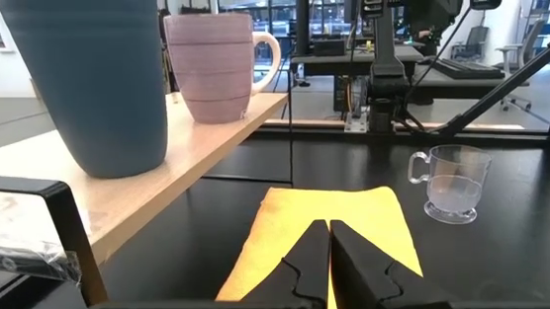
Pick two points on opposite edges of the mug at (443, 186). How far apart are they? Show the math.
True size ≈ 10.4 cm
Endpoints: (435, 219), (454, 145)
Apparent size = √((454 - 435)² + (219 - 145)²) = 76 px
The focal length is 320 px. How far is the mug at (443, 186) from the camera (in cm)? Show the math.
Depth = focal length × true size / apparent size = 320 × 10.4 / 76 = 43.8 cm
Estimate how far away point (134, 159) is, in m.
0.208
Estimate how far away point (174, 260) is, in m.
0.356
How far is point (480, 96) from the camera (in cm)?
104.0
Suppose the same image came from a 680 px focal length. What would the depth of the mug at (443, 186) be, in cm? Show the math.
Depth = focal length × true size / apparent size = 680 × 10.4 / 76 = 93.1 cm
